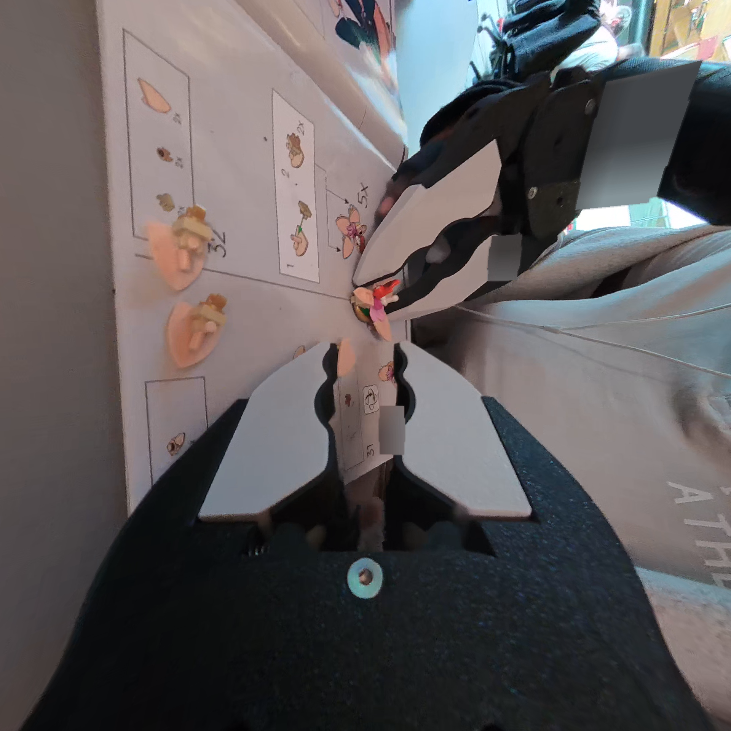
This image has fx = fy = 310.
The picture puts the point at x=182, y=314 at a depth of 3.8 inches.
The range from the camera to the tabletop @ x=51, y=276 is 2.9 inches.
The distance between the lens and the point at x=356, y=256 is 7.0 inches.
Measured from the camera, the open instruction booklet @ x=245, y=308 is 4.6 inches away.
Looking through the camera, the point at x=229, y=364 is about 4.3 inches away.
The z-distance from the camera to the point at x=11, y=305 is 2.7 inches.
